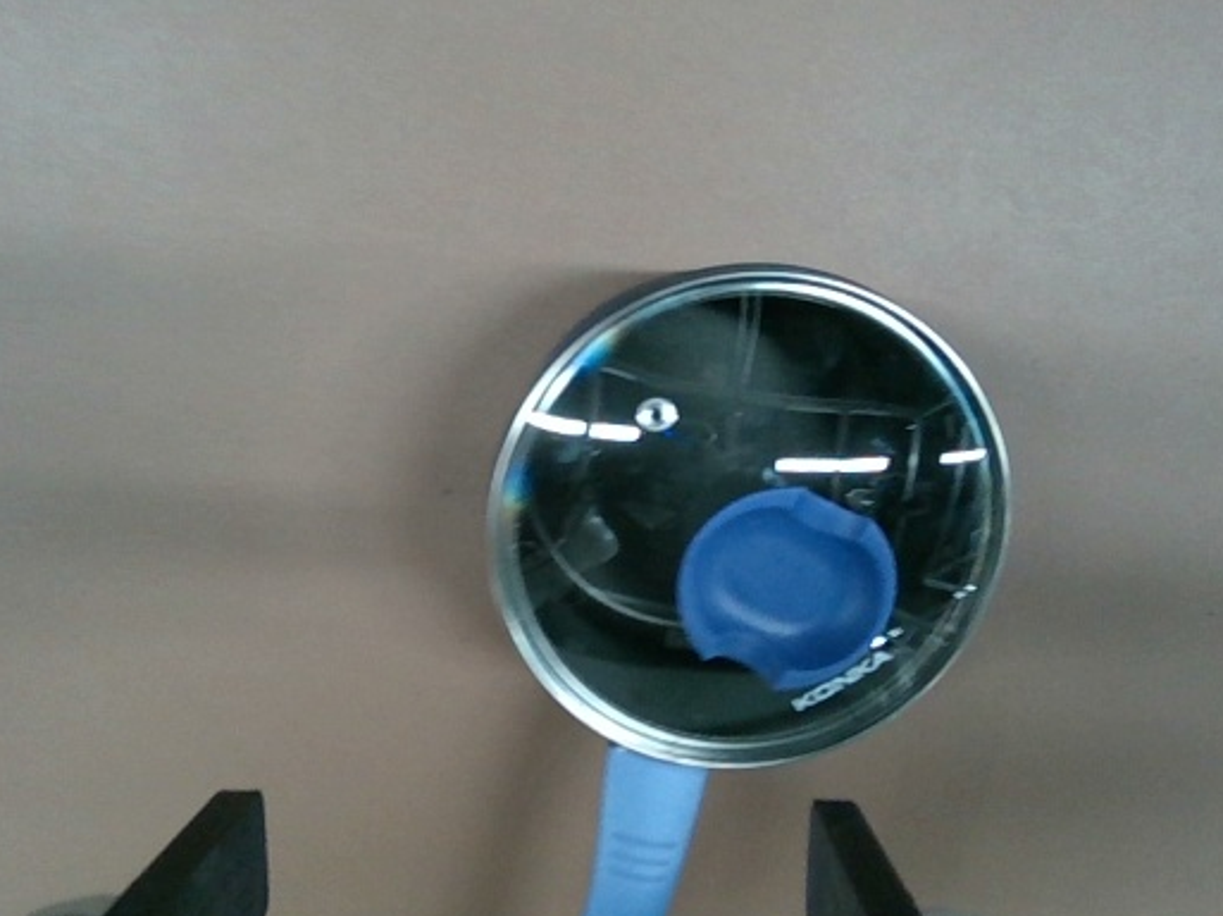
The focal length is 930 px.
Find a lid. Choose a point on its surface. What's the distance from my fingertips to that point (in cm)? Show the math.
Where the fingertips would meet: pixel (538, 851), depth ≈ 16.4 cm
Lid: pixel (749, 502), depth ≈ 25.1 cm
Forward = object depth − fingertip depth = 25.1 − 16.4 = 8.7 cm
Right of the fingertips ≈ 5.2 cm
Down from the fingertips ≈ -6.2 cm
Straight-line distance = √(forward² + right² + down²) = √(8.7² + 5.2² + (-6.2)²) = 11.9 cm
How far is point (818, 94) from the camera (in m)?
0.347
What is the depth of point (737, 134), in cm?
35.0
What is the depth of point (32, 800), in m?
0.417
